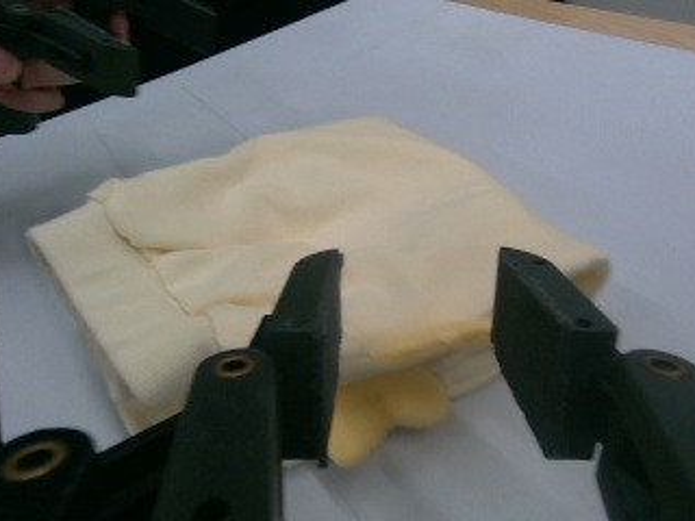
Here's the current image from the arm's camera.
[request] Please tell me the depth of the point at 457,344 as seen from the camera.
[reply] 159 mm.
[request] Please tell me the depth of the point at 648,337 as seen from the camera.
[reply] 192 mm.
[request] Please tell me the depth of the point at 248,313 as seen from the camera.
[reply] 167 mm.
